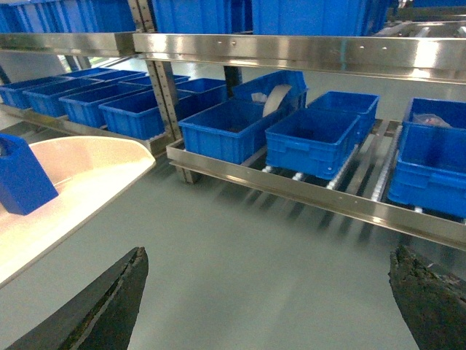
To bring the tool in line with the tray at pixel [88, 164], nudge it left.
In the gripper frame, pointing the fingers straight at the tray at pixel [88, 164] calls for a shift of 21.7 cm to the left and 10.7 cm down.
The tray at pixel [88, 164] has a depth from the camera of 39.4 cm.
